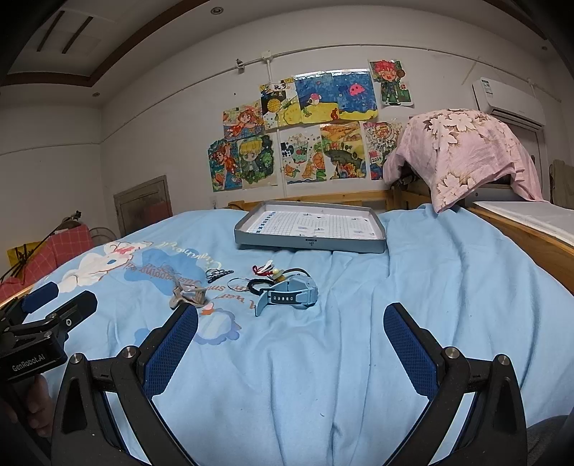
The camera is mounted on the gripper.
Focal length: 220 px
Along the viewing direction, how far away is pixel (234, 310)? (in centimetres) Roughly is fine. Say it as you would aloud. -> Twenty-seven centimetres
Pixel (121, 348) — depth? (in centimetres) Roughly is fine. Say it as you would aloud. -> Nineteen centimetres
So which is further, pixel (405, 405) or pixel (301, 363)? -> Pixel (301, 363)
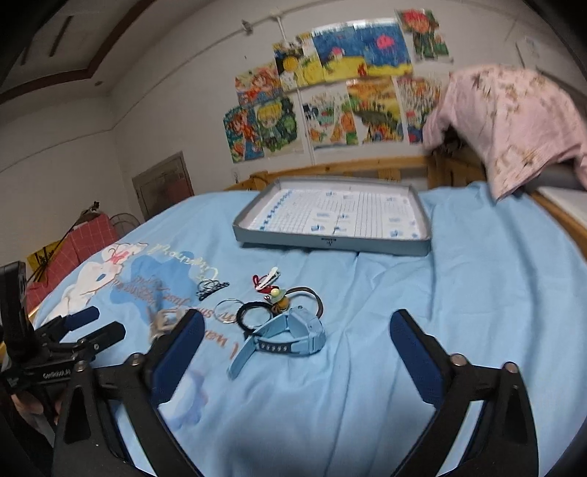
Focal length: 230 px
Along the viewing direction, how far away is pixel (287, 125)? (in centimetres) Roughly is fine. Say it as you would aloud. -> One hundred fifteen centimetres
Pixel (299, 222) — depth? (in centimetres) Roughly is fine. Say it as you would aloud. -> Forty-three centimetres
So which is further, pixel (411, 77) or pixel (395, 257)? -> Pixel (411, 77)
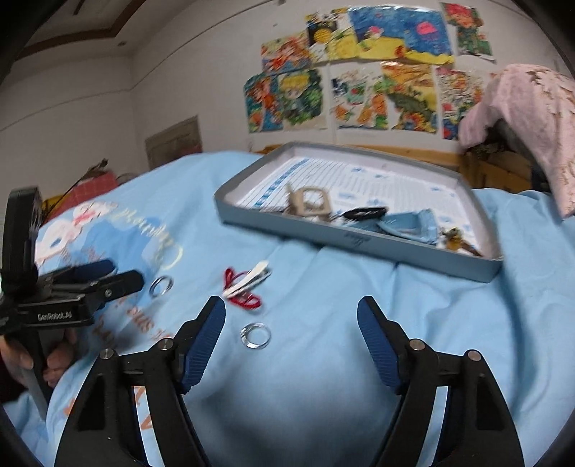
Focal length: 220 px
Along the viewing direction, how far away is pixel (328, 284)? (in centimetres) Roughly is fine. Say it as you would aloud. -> Eighteen centimetres
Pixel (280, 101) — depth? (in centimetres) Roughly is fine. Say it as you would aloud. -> One hundred four centimetres
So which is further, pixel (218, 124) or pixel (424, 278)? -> Pixel (218, 124)
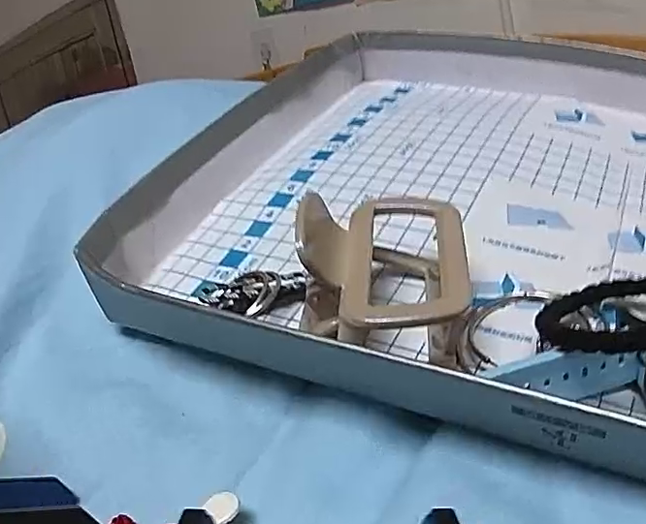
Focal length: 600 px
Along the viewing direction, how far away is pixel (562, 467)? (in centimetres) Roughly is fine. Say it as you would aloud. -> Fourteen centimetres
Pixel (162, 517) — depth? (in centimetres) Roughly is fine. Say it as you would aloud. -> Fifteen centimetres
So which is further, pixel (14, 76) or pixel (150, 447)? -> Pixel (14, 76)
